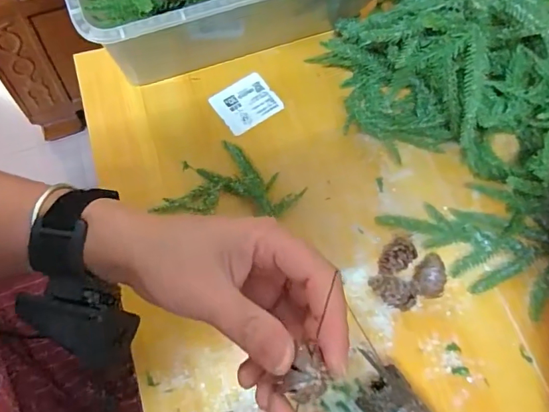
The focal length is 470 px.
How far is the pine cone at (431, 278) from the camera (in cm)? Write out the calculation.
Edge pixels: (431, 252), (431, 298)
Actual size ≈ 3.6 cm
Apparent size = 298 - 252 = 46 px
Depth = focal length · actual size / apparent size = 470 · 3.6 / 46 = 36.8 cm
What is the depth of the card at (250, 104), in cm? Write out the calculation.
Edge pixels: (220, 119), (271, 88)
Actual size ≈ 5.6 cm
Apparent size = √((271 - 220)² + (119 - 88)²) = 60 px
Depth = focal length · actual size / apparent size = 470 · 5.6 / 60 = 43.9 cm
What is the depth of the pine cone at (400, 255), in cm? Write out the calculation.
Edge pixels: (379, 255), (418, 255)
Actual size ≈ 3.1 cm
Apparent size = 418 - 379 = 39 px
Depth = focal length · actual size / apparent size = 470 · 3.1 / 39 = 37.4 cm
